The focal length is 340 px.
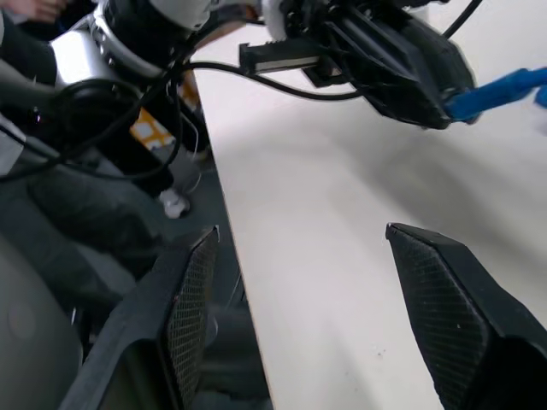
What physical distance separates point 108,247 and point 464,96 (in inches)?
37.80

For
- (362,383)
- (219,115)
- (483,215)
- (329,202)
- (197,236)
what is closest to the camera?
(197,236)

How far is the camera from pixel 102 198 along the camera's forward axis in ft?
2.860

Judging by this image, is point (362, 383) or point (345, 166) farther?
point (345, 166)

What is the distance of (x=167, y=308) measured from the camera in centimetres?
6.3

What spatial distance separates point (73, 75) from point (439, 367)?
29.2 centimetres

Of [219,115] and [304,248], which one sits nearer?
[304,248]

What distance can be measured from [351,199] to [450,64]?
0.457 feet

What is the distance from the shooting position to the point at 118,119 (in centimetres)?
27.4

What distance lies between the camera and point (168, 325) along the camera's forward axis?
61 millimetres

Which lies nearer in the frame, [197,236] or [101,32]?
[197,236]

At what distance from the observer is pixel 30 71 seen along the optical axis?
9.31 inches

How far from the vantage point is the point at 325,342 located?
0.608 feet

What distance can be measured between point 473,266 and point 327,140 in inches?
9.54

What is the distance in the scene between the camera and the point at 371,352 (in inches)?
6.79

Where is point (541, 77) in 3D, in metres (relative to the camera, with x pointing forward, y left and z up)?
(0.097, -0.079, 0.037)

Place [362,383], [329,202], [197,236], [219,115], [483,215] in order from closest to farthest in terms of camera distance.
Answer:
[197,236], [362,383], [483,215], [329,202], [219,115]

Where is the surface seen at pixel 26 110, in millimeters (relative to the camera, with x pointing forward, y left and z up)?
(257, 187, 74)

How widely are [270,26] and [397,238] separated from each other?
0.141m

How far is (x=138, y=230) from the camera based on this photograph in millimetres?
948

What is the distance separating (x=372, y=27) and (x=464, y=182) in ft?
0.456

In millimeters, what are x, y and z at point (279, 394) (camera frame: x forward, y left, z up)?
(175, -6, -99)

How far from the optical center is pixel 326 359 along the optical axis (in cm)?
17.9
